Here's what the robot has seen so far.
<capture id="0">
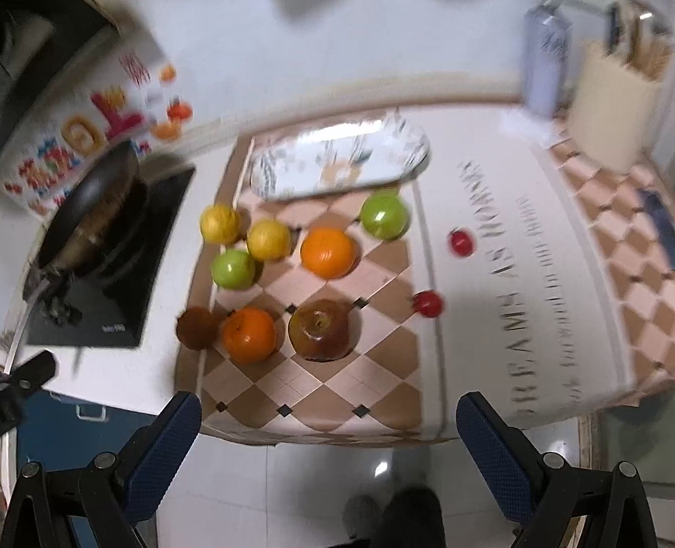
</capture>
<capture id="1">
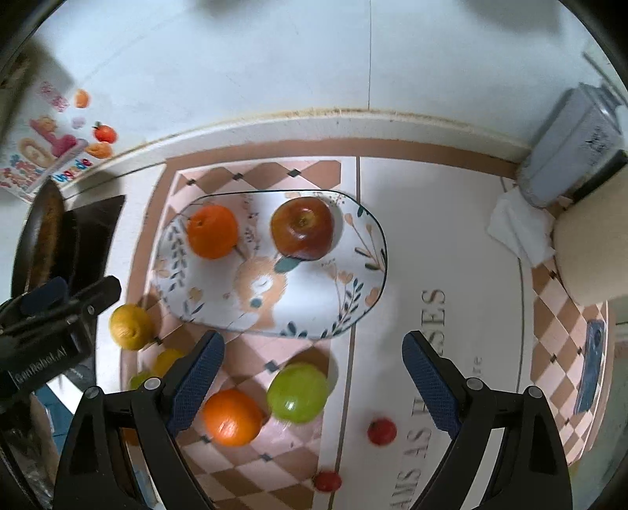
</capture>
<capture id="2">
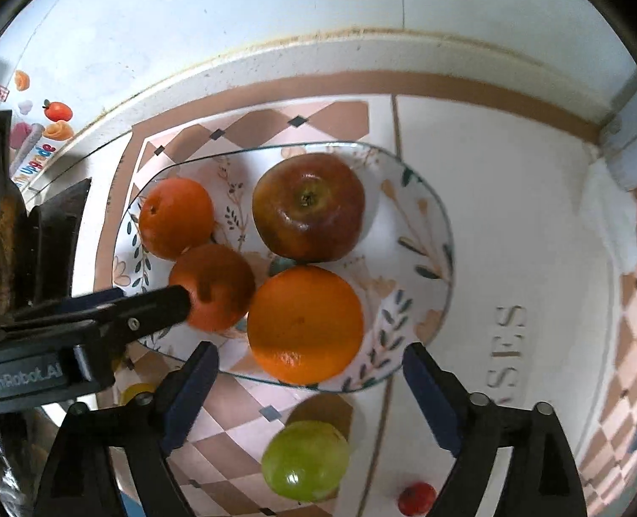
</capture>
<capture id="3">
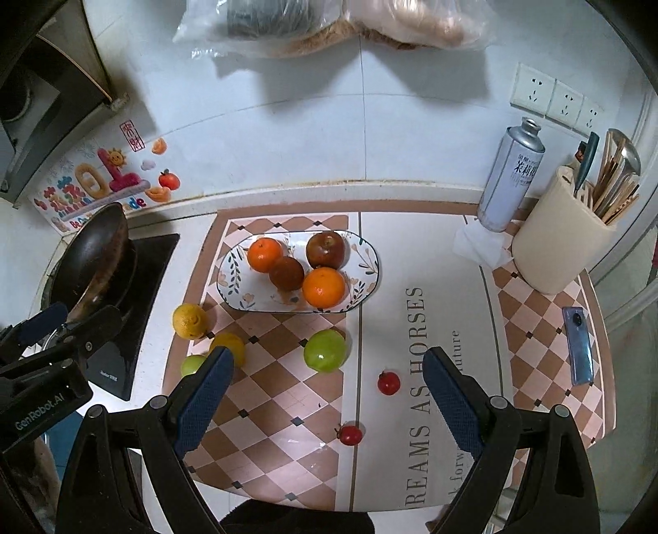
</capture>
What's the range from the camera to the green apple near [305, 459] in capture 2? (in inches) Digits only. 4.6
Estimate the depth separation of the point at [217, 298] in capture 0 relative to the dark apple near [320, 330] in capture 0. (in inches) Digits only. 4.7
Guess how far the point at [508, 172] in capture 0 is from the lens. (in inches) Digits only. 15.4
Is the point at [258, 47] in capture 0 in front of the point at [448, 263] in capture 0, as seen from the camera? no
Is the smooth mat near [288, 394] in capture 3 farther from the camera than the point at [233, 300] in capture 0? no
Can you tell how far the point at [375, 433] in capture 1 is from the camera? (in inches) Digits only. 7.6
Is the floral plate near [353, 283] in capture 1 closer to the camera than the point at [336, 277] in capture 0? yes
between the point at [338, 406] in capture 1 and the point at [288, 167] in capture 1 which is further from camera point at [288, 167] in capture 1
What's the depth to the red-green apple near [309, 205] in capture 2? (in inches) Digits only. 4.8
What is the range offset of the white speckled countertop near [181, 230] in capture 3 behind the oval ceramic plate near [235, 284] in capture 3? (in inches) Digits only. 4.5
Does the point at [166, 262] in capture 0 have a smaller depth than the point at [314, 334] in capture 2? no
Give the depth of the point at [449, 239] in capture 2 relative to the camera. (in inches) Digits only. 5.4
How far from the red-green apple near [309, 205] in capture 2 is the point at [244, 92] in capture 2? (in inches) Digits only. 7.7
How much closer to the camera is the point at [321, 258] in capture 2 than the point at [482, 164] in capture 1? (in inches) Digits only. 5.3
